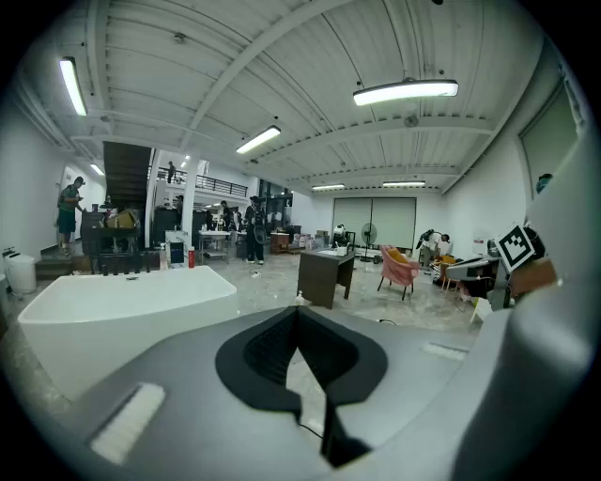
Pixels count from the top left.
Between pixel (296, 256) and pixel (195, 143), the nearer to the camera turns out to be pixel (195, 143).
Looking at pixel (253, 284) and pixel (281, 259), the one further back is pixel (281, 259).
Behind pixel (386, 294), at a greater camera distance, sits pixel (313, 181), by 2.72 metres.
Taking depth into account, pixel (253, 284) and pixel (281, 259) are 2.13 metres apart.
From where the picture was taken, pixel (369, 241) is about 5.05 metres away.
